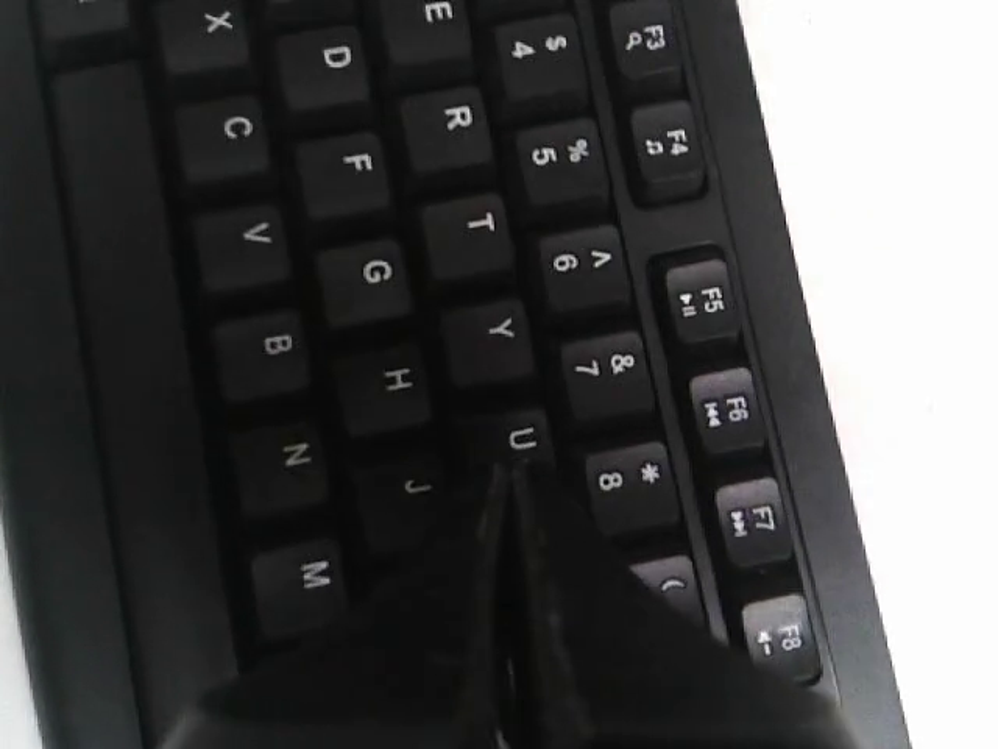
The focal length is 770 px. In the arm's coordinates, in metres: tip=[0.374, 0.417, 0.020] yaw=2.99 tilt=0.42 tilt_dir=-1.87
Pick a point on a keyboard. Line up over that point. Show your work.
Keyboard: pixel (371, 250)
Spot straight below the gripper: (502, 547)
Offset right in the picture ≈ -0.024 m
Offset up in the picture ≈ 0.049 m
Picture right, in the arm's axes = (cos(yaw), sin(yaw)) = (cos(2.99), sin(2.99)) = (-0.989, 0.151)
Picture up, in the arm's axes = (-sin(yaw), cos(yaw)) = (-0.151, -0.989)
Move = offset right × picture right + offset up × picture up = -0.024 × (-0.989, 0.151) + 0.049 × (-0.151, -0.989) = (0.016, -0.052) m
New position = tip + move = (0.374, 0.417) + (0.016, -0.052) = (0.390, 0.365) m
Distance to move = √(0.016² + (-0.052)²) = 0.054 m
Lined up already (within 0.02 m)? 0.054 ≥ 0.02, so no
